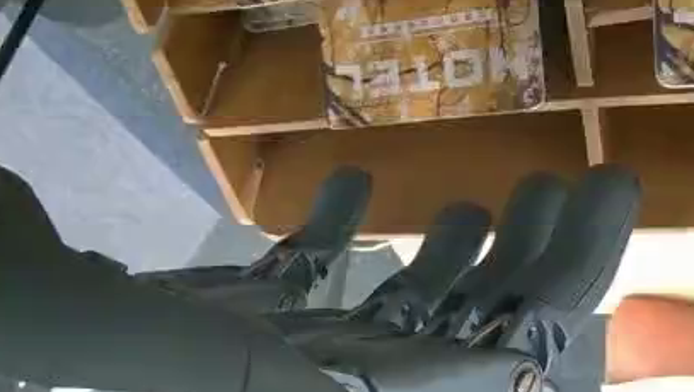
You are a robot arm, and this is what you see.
(1) Find the distance between the surface at [87, 84] and the surface at [188, 74]. Answer in inches. Number only.
Solution: 67.5
(2) So how far away from us is the surface at [604, 121] in this picture? Answer in inches. Number only.
Solution: 6.7
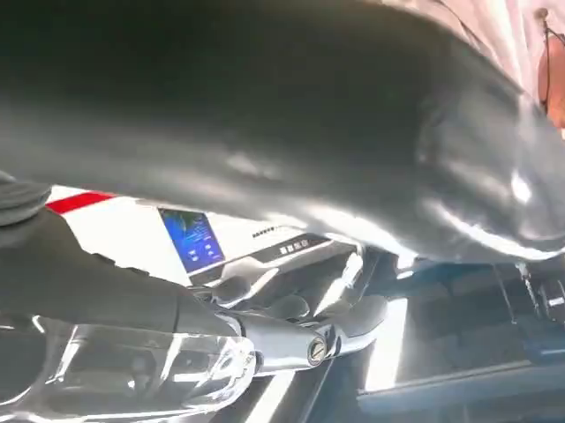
(3) Find the distance between the surface at [561, 337] and the surface at [437, 386]. Answer in inches. Number only.
Solution: 28.1
(4) So how far away from us is the surface at [437, 386] in this picture? Answer in inches. Number only.
Solution: 83.5
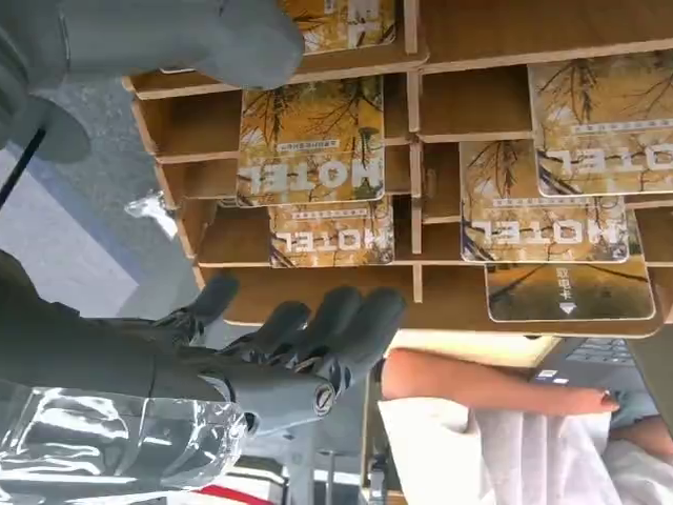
(5) Find the distance between the surface at [509, 274] and the surface at [51, 100]. Answer in inches. Number only.
Solution: 55.9
(6) So how far away from us is the surface at [66, 294] in this picture? Answer in inches. Number only.
Solution: 91.1
